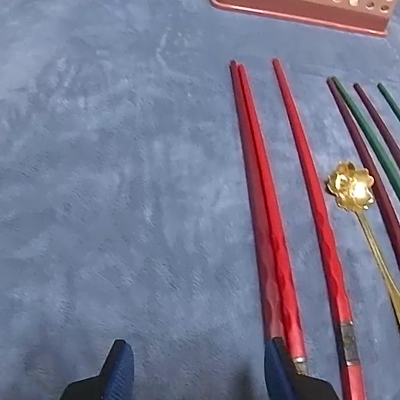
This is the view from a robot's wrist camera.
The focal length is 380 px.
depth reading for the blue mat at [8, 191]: 7.2 inches
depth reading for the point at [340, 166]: 8.0 inches
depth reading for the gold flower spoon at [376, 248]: 7.2 inches
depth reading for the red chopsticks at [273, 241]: 6.9 inches
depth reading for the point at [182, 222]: 7.1 inches
